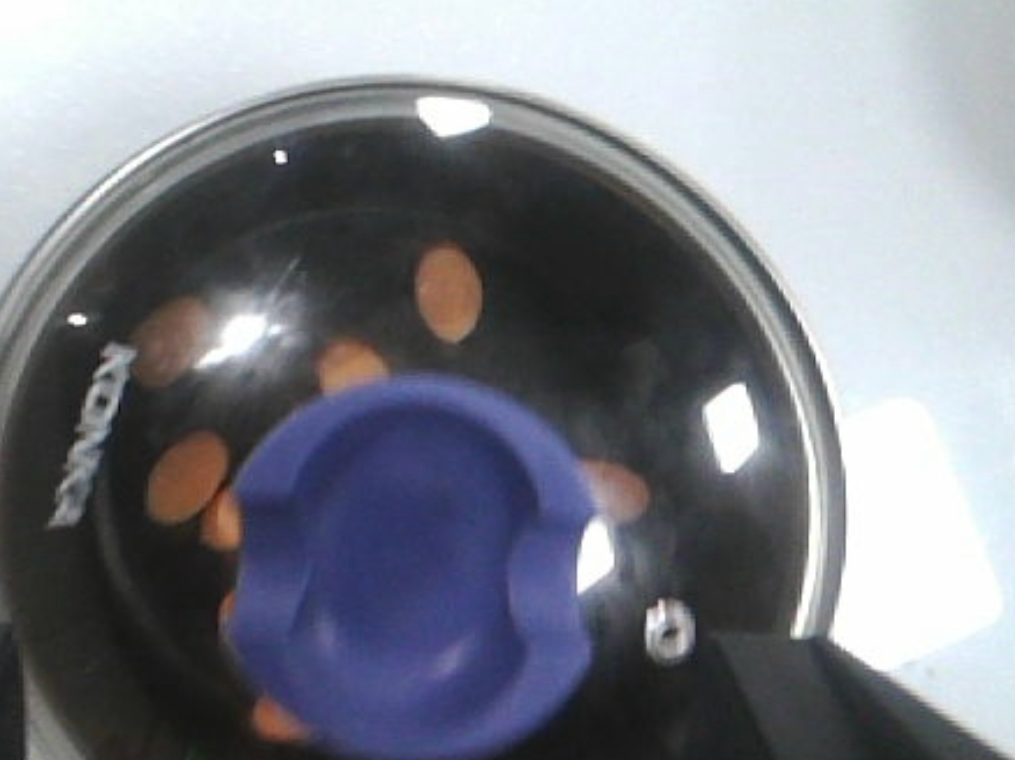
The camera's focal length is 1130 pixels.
For the ham, the width is 1.8 cm.
The estimated length of the ham is 2.6 cm.
Relative to the camera, the lid sits at a depth of 17.8 cm.
